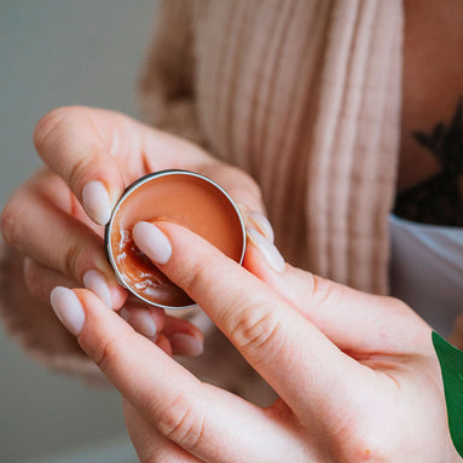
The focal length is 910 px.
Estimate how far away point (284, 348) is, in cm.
23.0
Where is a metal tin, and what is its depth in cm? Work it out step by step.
Location: (179, 210)
Endpoints: (116, 276), (220, 187)
Size in the image = sqrt((220 - 116)**2 + (276 - 187)**2) = 137 px
True size ~ 3.9 cm
Distance = focal length * true size / size in the image = 910 * 3.9 / 137 = 25.9 cm
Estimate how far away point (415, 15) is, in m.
0.32
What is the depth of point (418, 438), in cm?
24.1
